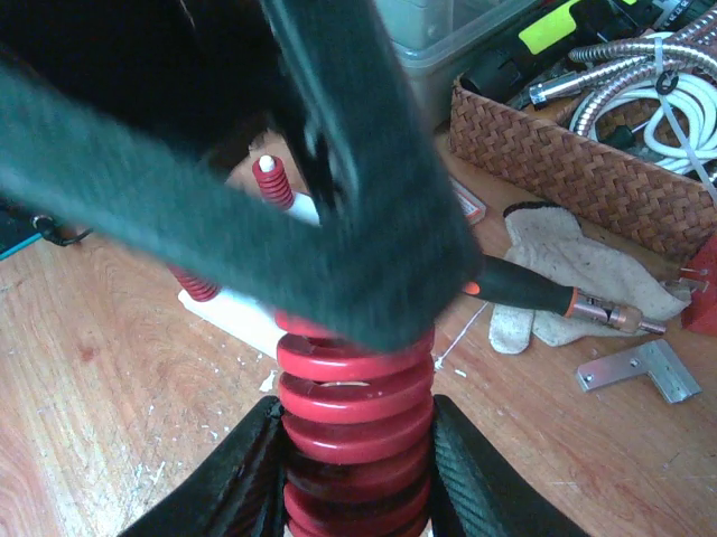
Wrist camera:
Seen from the camera, point [59, 518] lies further off than point [220, 72] by about 21 cm.
The distance separating point [490, 449] and point [402, 92] is roughly 5 cm.
How much farther point [657, 302] is than point [402, 92] from the camera: 30 cm.
Looking at point [475, 172] and point [490, 449], what sits nearer the lens is point [490, 449].
Measured from the camera, point [230, 406] is 35 cm away.
The direct distance between point [475, 172] and point [230, 406] works out to 34 cm.
